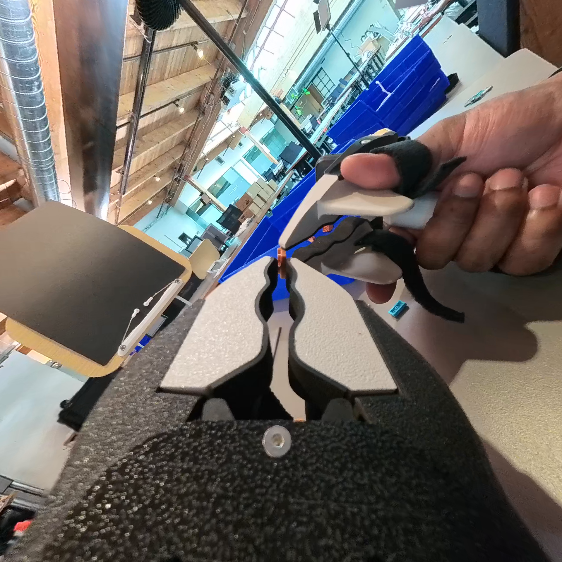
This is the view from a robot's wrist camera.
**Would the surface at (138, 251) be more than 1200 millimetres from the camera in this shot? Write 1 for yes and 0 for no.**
0

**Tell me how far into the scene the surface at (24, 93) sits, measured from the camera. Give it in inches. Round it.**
70

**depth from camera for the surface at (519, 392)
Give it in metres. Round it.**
0.12

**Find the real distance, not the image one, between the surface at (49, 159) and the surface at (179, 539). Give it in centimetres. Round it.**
355

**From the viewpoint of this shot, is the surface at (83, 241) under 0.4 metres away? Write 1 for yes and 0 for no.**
0

